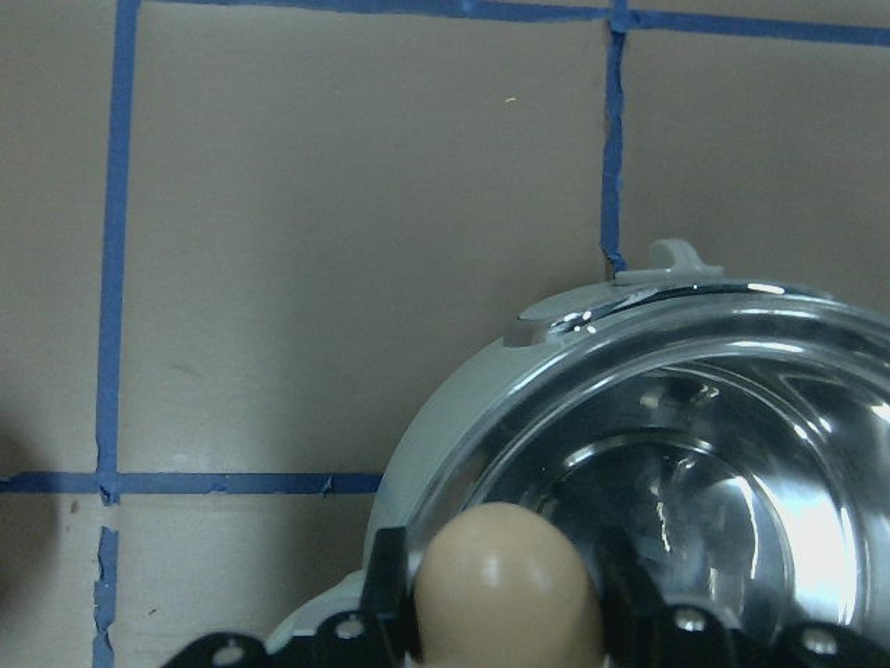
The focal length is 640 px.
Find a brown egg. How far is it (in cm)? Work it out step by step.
Position in the image: (505, 597)
Opposite edges: (416, 585), (591, 585)
Apparent size = 591 - 416 = 175 px
Real size ≈ 3.8 cm
Depth = focal length * real size / apparent size = 640 * 3.8 / 175 = 13.9 cm
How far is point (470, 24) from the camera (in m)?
0.325
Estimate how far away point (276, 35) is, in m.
0.318
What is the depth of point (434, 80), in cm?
32.3
